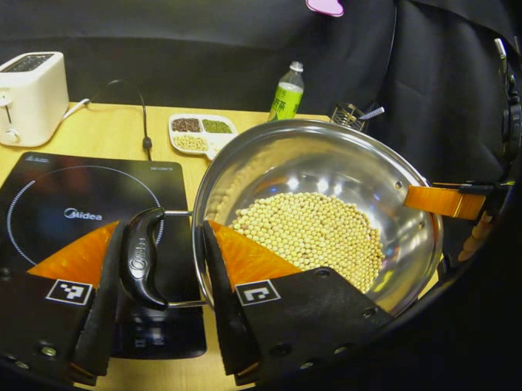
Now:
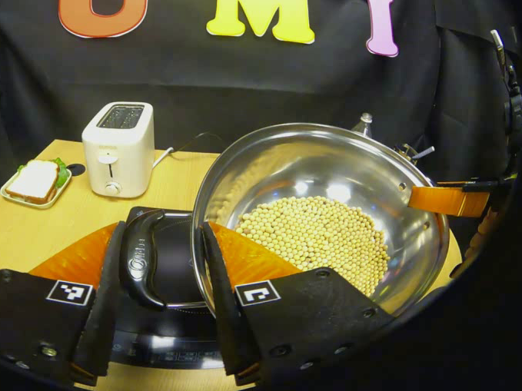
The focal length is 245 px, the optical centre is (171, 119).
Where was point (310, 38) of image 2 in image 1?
out of view
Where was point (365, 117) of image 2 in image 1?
[295, 65]
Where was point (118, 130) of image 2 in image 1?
[16, 73]
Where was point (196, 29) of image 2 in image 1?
out of view
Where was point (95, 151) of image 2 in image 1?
out of view
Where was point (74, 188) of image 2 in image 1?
out of view
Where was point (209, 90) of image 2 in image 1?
[128, 42]
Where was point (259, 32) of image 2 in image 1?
out of view
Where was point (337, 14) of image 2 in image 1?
out of view
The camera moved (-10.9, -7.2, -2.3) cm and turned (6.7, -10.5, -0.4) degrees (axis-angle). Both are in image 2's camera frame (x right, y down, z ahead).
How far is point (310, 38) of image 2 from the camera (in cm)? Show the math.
In image 1: out of view, so can't triangulate
Estimated depth ≈ 65.0 cm
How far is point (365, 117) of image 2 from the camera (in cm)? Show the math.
In image 1: (295, 65)
Lens distortion: too large to triangulate
Estimated depth ≈ 45.1 cm
